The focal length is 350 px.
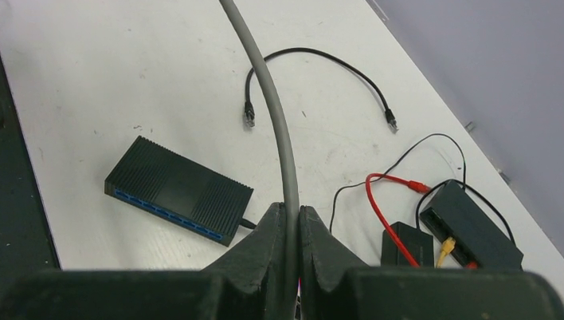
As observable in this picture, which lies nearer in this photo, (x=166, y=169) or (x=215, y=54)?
(x=166, y=169)

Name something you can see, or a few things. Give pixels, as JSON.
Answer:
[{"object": "grey round cable", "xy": [278, 130]}]

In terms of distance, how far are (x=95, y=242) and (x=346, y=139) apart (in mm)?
363

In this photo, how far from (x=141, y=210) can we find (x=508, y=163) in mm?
666

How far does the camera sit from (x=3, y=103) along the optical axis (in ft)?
1.238

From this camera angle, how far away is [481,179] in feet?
2.014

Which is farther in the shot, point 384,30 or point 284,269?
point 384,30

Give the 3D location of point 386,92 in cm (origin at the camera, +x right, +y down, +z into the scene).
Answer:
(19.9, -12.8, 64.9)

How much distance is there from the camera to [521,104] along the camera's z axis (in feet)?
2.025

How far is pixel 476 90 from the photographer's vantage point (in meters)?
0.683

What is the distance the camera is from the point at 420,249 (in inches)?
16.86

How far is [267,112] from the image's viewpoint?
19.99 inches

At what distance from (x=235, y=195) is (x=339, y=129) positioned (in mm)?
231

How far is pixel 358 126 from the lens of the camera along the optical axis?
566 millimetres

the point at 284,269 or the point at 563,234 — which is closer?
the point at 284,269

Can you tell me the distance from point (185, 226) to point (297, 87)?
298 mm

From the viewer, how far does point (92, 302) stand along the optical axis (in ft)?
0.105

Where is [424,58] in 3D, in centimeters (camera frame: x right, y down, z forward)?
(32.2, -22.9, 76.9)
